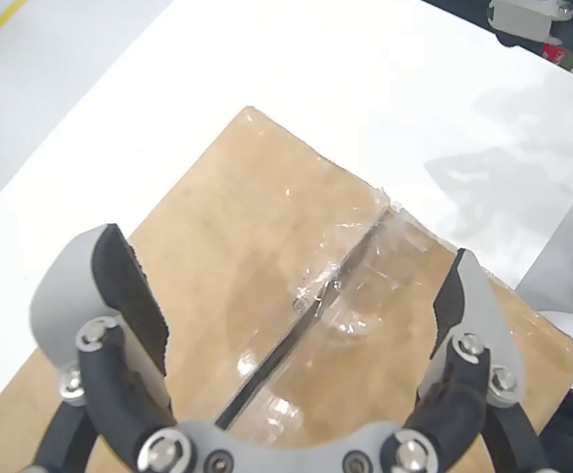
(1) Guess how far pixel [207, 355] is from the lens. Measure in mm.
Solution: 184 millimeters.
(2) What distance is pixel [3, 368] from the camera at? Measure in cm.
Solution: 38.9 centimeters.
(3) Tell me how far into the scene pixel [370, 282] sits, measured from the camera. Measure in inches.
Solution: 7.1 inches.
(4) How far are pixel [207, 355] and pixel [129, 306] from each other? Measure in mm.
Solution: 101 millimeters.
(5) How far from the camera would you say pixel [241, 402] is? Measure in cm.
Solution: 17.4 centimeters.
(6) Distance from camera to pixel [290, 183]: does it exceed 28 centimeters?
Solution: No.
